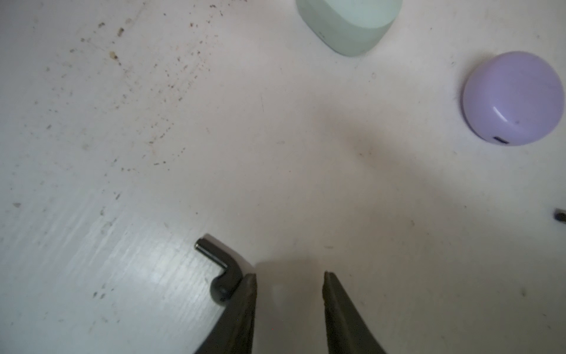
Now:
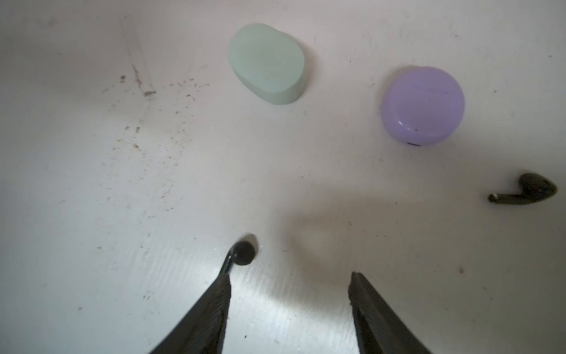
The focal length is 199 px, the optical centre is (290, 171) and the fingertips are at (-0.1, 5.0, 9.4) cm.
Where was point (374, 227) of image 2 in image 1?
[438, 230]
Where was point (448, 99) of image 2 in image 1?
[550, 96]
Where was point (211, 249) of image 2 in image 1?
[219, 233]
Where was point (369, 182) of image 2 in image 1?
[439, 176]
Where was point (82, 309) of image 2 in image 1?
out of view
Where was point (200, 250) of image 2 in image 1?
[202, 232]
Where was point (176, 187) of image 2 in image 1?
[175, 132]
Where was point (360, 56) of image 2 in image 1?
[442, 26]
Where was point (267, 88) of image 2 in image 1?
[351, 16]
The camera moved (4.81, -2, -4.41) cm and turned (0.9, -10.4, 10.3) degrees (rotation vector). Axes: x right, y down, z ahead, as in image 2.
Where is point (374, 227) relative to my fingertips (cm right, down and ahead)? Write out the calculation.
Same point in image 1: (438, 230)
Lens distortion: small
With the camera's turn undone = (438, 230) rotated by (-0.9, 10.4, -10.3) degrees = (515, 208)
Parallax in x = 515 - 374 = 141 px
Pixels from centre = 515 - 290 = 225 px
Depth = (focal length · move right - pixels from centre · move ahead) / parallax = (199 · 4.81 - 225 · (-4.41)) / 141 = (957.19 - (-992.25)) / 141 = 1949.44 / 141 = 13.8 cm
Right of the camera ≈ 5.8 cm
Down from the camera ≈ 3.6 cm
From the fingertips = (right, down, depth) - fingertips = (5.8, 3.6, 13.8) - (-0.1, 5.0, 9.4) = (5.9, -1.4, 4.4) cm
Between the fingers? no
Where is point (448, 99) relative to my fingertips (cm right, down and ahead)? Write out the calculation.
Same point in image 1: (550, 96)
Lens distortion: small
With the camera's turn undone = (550, 96) rotated by (-0.9, 10.4, -10.3) degrees = (650, 13)
Parallax in x = 650 - 448 = 202 px
Pixels from centre = 650 - 290 = 360 px
Depth = (focal length · move right - pixels from centre · move ahead) / parallax = (199 · 4.81 - 360 · (-4.41)) / 202 = (957.19 - (-1587.6)) / 202 = 2544.79 / 202 = 12.6 cm
Right of the camera ≈ 10.0 cm
Down from the camera ≈ -4.3 cm
From the fingertips = (right, down, depth) - fingertips = (10.0, -4.3, 12.6) - (-0.1, 5.0, 9.4) = (10.1, -9.3, 3.2) cm
Between the fingers? no
